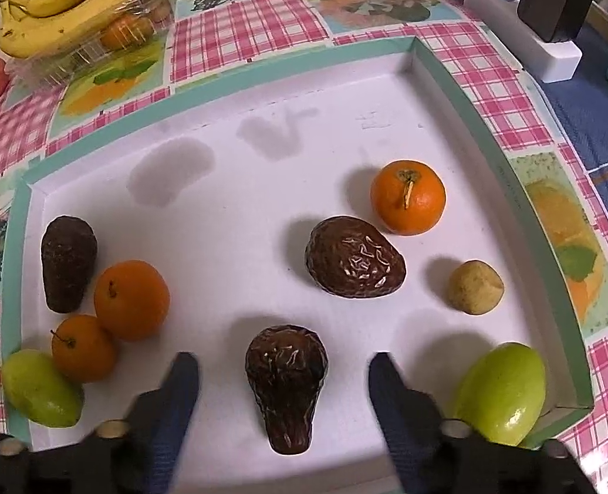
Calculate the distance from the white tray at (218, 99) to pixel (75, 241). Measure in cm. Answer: About 12.0 cm
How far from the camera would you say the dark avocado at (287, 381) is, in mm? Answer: About 130 mm
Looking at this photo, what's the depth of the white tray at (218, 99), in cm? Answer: About 20.7 cm
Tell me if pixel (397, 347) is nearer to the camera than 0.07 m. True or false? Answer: False
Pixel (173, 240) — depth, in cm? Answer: About 18.9 cm
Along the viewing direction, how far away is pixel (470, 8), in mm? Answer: About 245 mm
